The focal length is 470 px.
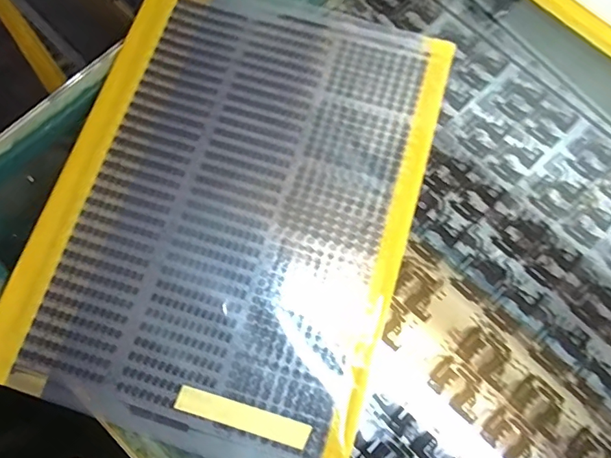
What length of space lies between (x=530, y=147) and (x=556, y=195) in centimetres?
5.4

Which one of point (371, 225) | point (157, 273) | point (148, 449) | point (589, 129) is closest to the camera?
point (148, 449)

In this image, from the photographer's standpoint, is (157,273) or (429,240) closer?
(157,273)

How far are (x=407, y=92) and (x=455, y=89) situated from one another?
49 mm

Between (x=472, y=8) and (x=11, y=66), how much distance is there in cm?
68.5

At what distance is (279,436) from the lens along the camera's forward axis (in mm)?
372

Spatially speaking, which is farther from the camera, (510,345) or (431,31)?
(431,31)

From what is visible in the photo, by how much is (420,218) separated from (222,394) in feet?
0.797

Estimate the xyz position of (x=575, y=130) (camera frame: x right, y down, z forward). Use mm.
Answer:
(261, -93, 529)

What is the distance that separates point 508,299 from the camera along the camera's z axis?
1.482 ft

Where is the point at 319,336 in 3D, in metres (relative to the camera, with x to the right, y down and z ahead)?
(0.011, 0.095, 0.410)

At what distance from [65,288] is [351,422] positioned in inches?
10.73

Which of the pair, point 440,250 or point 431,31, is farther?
point 431,31

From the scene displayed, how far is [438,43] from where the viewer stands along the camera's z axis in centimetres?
54.3

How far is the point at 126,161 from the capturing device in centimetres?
44.7

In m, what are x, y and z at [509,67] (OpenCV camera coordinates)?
(0.204, -0.161, 0.547)

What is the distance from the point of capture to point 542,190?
49.8 centimetres

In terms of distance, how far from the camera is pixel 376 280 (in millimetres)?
433

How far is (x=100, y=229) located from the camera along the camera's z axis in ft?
1.370

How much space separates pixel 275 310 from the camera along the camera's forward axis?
1.352 ft

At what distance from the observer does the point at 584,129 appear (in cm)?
53.0

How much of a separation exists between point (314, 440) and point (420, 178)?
261mm

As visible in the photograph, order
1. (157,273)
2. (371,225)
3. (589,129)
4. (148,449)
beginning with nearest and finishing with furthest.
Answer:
(148,449), (157,273), (371,225), (589,129)
